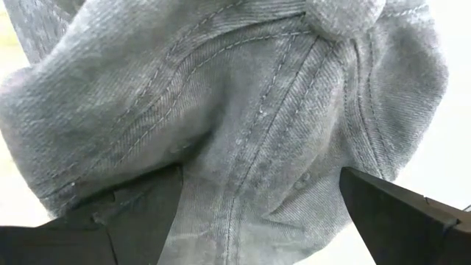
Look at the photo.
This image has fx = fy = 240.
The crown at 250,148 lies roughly 0.02 meters from the fingertips.
